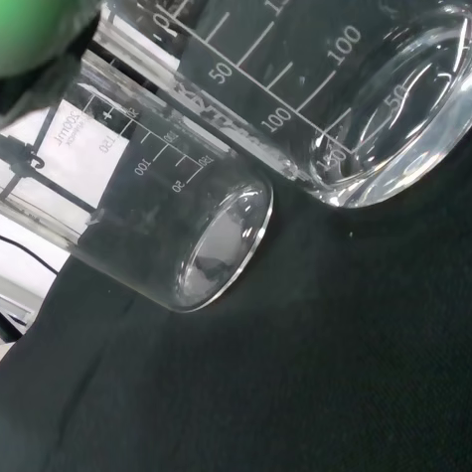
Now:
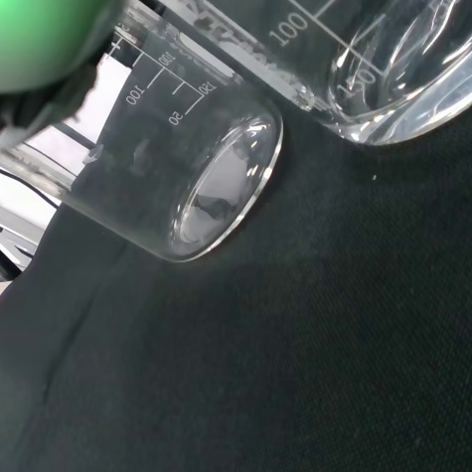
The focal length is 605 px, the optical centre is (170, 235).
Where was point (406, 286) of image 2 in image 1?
[378, 319]
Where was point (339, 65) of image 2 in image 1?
[317, 145]
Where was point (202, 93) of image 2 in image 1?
[201, 165]
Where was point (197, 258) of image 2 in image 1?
[200, 308]
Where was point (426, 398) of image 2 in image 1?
[396, 403]
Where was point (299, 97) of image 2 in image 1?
[286, 170]
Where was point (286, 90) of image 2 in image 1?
[274, 164]
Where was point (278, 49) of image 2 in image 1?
[268, 134]
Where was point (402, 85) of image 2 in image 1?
[371, 158]
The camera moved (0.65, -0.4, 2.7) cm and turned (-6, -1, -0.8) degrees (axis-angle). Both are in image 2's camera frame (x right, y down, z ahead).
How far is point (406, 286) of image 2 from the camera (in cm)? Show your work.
Same point in image 1: (378, 319)
Lens distortion: small
Without the rotation = (378, 319) rotated by (6, 1, 0.8) degrees = (387, 258)
Parallax in y = 258 − 286 = -28 px
Pixels from centre = 258 − 235 = 23 px
Depth = (focal length × move down − pixels from centre × move ahead) ÷ parallax = (605 × (-0.4) − 23 × 2.7) ÷ (-28) = (-242 − 62.1) ÷ (-28) = -304.1 ÷ (-28) = 10.9 cm
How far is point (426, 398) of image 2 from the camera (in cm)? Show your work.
Same point in image 1: (396, 403)
Lens distortion: small
Without the rotation = (396, 403) rotated by (6, 1, 0.8) degrees = (401, 340)
Parallax in y = 340 − 398 = -58 px
Pixels from centre = 340 − 235 = 105 px
Depth = (focal length × move down − pixels from centre × move ahead) ÷ parallax = (605 × (-0.4) − 105 × 2.7) ÷ (-58) = (-242 − 283.5) ÷ (-58) = -525.5 ÷ (-58) = 9.1 cm
